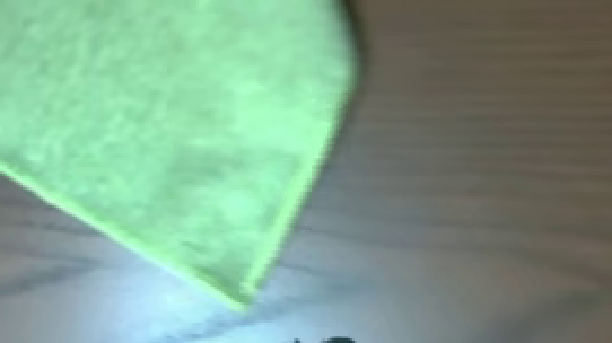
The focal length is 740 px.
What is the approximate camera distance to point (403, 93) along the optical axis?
0.263 metres

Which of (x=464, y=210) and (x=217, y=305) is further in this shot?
(x=217, y=305)

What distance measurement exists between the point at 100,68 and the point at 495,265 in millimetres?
165

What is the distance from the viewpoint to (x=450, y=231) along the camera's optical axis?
0.883 feet

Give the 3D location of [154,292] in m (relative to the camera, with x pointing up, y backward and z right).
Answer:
(-0.048, -0.296, -0.060)

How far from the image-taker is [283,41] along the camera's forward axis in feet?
0.837

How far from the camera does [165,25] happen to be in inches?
10.61

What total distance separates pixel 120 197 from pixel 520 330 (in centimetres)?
15.9

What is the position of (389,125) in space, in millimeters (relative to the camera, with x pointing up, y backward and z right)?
(17, -266, 30)

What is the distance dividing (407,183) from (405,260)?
0.029 meters

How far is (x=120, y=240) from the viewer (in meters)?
0.290

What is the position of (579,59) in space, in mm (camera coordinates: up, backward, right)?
(39, -250, 94)

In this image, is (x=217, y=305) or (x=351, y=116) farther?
(x=217, y=305)

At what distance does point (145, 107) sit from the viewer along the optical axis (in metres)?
0.278

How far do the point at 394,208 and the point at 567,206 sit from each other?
6.1 centimetres

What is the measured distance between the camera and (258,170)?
27.2cm

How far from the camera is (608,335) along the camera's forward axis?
265mm

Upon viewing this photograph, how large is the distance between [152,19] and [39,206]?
92 millimetres

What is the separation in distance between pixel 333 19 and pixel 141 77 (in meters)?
0.078

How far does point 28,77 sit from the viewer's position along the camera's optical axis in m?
0.286
